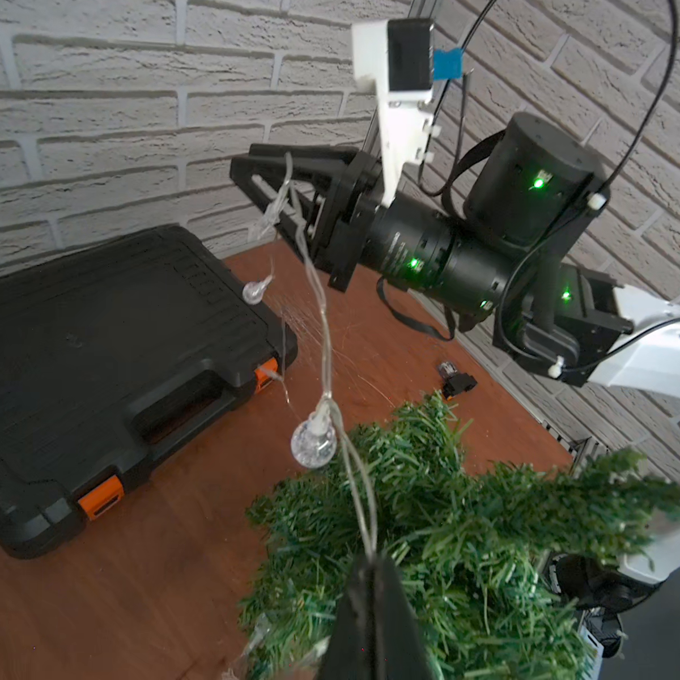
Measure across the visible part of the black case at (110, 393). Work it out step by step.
Physical size: about 28.1 cm
Endpoints: (15, 273), (163, 460)
Size in pixels = sqrt((163 - 15)^2 + (460 - 273)^2) = 238 px
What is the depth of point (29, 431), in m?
0.371
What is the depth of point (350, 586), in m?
0.081
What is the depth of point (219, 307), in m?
0.540
